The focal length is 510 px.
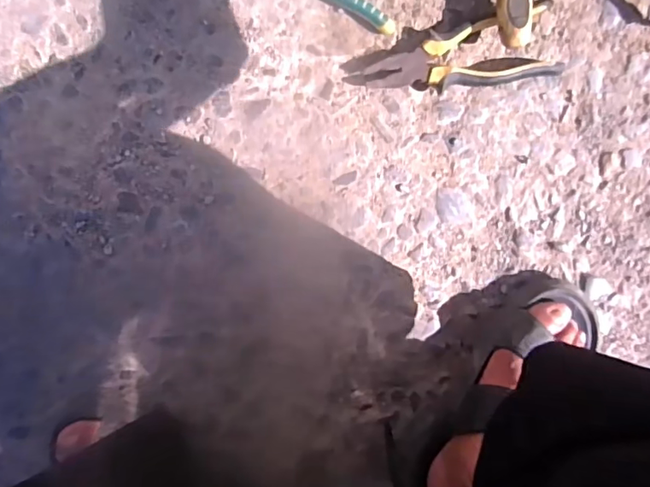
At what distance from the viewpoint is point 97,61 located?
501 mm

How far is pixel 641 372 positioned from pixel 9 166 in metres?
0.600

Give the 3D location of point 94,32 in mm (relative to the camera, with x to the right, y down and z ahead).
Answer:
(-233, -213, 495)

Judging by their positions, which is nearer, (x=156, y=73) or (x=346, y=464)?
(x=156, y=73)

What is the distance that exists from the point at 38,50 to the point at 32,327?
295 millimetres

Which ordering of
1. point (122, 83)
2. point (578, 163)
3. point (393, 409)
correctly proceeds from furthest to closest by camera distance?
point (393, 409), point (578, 163), point (122, 83)

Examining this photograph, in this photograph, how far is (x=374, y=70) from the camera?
50.2 cm

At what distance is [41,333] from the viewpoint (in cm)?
56.1

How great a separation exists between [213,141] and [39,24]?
0.207 m

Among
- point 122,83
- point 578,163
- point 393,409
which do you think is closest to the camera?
point 122,83

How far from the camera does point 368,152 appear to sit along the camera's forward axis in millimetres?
535

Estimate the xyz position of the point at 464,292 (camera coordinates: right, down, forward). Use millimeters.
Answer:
(155, 54, 590)

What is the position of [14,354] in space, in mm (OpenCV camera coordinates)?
(-343, 121, 562)

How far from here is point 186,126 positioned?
0.520 meters

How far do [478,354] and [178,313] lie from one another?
333 mm

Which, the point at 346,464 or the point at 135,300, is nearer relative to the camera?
the point at 135,300

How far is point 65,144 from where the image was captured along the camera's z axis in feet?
1.708

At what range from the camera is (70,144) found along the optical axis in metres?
0.521

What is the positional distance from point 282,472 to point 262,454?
0.030 m

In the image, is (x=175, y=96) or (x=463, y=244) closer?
(x=175, y=96)

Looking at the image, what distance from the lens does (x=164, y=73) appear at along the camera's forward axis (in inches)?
19.91

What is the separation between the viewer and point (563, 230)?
22.75 inches

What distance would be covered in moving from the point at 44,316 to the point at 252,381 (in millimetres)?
239
